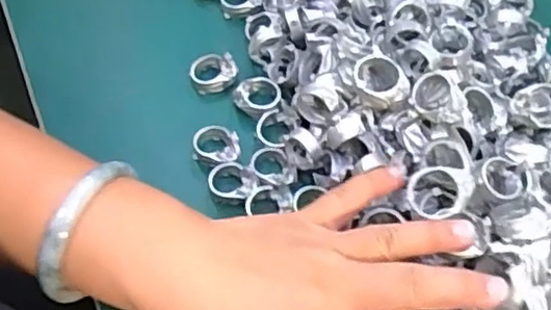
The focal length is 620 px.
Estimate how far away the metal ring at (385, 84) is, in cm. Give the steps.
Edges: (353, 83), (410, 83)
Physical size ~ 3.1 cm
Apparent size = 410 - 353 = 57 px
Distance = focal length * physical size / apparent size = 620 * 3.1 / 57 = 33.7 cm
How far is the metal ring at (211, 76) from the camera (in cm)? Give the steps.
Edges: (189, 74), (239, 74)
Physical size ~ 3.3 cm
Apparent size = 239 - 189 = 50 px
Distance = focal length * physical size / apparent size = 620 * 3.3 / 50 = 40.9 cm
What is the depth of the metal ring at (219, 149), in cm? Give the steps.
Edges: (192, 147), (240, 147)
Physical size ~ 2.8 cm
Apparent size = 240 - 192 = 48 px
Distance = focal length * physical size / apparent size = 620 * 2.8 / 48 = 36.2 cm
